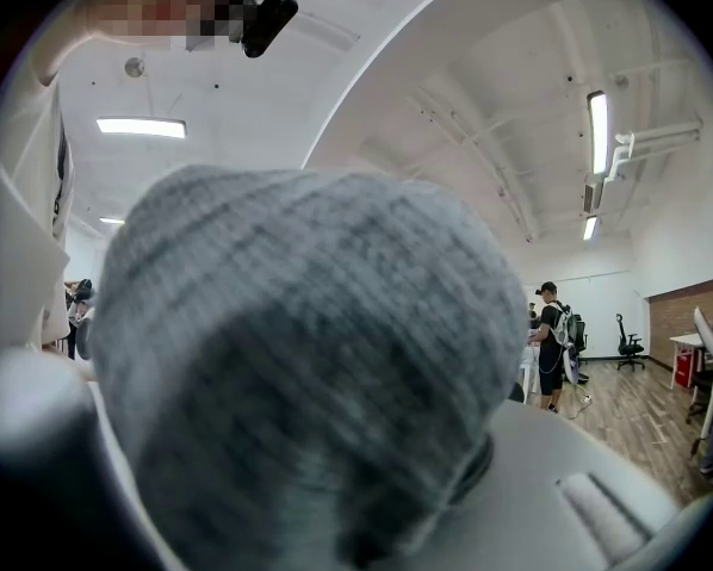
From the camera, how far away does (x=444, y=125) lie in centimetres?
155.3

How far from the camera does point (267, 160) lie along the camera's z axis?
230.5 centimetres

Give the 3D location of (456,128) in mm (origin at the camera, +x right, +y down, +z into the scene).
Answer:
(1187, -1915, 1567)

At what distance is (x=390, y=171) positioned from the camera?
2533 mm

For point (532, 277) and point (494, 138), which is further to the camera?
point (532, 277)

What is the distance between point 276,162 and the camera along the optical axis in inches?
93.53

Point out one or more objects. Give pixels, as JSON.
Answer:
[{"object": "grey garment", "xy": [307, 366]}]

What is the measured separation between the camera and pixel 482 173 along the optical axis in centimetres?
226.3

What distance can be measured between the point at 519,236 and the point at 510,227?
79.4cm

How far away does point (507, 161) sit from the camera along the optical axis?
1.83m

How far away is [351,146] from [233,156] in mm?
2606

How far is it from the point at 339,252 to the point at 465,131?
263.3 cm

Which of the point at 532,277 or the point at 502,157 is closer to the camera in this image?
the point at 502,157

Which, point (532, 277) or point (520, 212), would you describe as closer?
point (520, 212)

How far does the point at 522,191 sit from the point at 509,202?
0.37 meters

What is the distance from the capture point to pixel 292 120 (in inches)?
67.85

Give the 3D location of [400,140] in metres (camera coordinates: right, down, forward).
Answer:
(0.580, -2.011, 2.029)

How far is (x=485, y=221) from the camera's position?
3.72m
